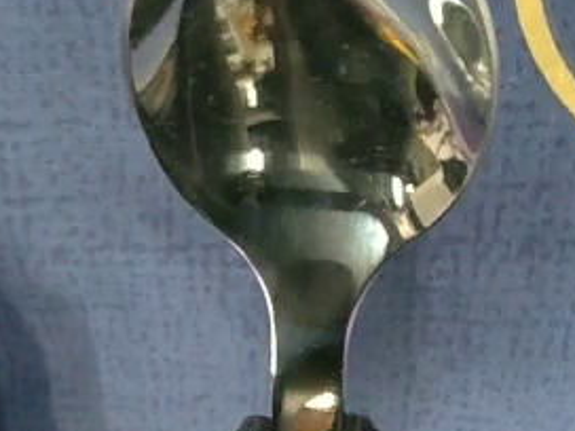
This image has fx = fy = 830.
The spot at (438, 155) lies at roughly 11.3 cm from the camera.
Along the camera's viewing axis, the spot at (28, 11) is 13.3 cm out.
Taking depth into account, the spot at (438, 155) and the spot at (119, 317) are 7.4 cm apart.
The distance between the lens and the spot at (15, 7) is 13.3 cm.
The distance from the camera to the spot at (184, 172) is 11.8 cm.
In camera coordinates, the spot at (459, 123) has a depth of 11.2 cm.
